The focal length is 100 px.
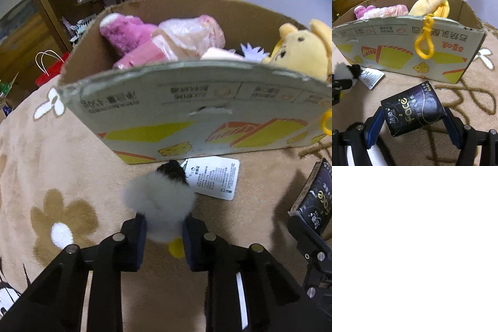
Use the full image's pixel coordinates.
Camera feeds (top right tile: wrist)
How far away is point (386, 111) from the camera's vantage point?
10.1 centimetres

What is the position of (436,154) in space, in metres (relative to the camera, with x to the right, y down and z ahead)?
(0.033, 0.107, 0.112)

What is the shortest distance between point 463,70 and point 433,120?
0.264ft

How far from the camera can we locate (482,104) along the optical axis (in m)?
0.138

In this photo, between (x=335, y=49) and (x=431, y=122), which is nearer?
(x=431, y=122)

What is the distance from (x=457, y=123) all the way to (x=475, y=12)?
1.928m

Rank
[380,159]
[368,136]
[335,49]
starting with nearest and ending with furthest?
[368,136]
[380,159]
[335,49]

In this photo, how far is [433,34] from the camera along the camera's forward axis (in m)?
0.086

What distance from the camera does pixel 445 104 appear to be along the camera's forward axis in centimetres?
14.7

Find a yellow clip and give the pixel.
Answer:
[425, 41]

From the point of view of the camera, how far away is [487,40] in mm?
214

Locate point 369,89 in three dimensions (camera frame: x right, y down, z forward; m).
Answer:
(-0.083, 0.012, 0.164)

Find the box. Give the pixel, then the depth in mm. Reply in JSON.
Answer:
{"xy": [398, 41], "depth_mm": 104}

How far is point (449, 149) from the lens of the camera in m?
0.114

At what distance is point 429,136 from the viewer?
0.414 ft

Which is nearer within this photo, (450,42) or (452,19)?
(450,42)

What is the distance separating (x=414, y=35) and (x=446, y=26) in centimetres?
3.5

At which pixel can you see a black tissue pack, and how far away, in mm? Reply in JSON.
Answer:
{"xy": [414, 112], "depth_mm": 97}

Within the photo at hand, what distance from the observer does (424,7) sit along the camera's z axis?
0.274 feet

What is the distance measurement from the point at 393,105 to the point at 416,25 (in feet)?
0.282
